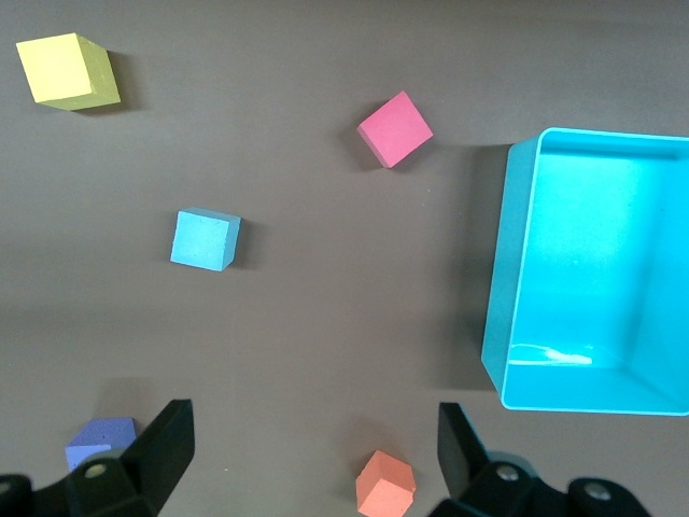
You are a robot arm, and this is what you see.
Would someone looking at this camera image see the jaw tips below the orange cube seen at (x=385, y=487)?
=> no
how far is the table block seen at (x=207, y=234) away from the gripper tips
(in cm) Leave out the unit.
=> 35.6
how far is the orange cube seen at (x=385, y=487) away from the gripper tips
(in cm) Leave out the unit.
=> 44.9
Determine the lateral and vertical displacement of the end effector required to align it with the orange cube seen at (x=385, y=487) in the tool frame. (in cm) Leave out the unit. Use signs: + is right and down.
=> 6.5, 27.8
